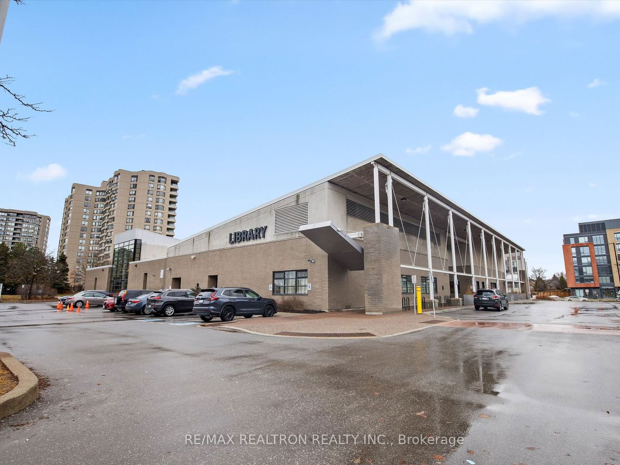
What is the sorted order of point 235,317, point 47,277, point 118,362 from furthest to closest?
point 47,277
point 235,317
point 118,362

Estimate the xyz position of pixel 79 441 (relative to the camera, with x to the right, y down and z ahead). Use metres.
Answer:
(-2.31, 2.10, 3.56)

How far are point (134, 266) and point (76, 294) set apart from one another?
543 inches

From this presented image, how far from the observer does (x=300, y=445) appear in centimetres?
336

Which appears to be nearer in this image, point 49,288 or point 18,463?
point 18,463

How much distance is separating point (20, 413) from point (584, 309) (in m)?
35.4

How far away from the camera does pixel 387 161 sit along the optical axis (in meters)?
22.8

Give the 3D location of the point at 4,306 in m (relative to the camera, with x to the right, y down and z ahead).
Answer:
(-28.59, 6.90, 33.44)

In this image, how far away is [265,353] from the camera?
8.36 m

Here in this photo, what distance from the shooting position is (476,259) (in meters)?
54.5

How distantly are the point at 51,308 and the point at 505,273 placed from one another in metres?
57.5

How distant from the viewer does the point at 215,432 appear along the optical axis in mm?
3684

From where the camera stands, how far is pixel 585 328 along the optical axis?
12.6 meters

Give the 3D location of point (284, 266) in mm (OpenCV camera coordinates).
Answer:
(-1875, 2530, 25638)

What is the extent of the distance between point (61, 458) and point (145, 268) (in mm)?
44740

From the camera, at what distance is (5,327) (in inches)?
575

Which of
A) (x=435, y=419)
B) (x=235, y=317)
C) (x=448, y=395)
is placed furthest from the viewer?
(x=235, y=317)

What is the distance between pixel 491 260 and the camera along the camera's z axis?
61592 millimetres

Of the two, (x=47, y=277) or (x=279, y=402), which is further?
(x=47, y=277)

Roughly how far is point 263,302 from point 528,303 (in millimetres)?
38769

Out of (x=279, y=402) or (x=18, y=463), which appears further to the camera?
(x=279, y=402)

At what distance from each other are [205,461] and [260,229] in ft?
84.4

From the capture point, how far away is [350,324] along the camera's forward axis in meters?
14.4
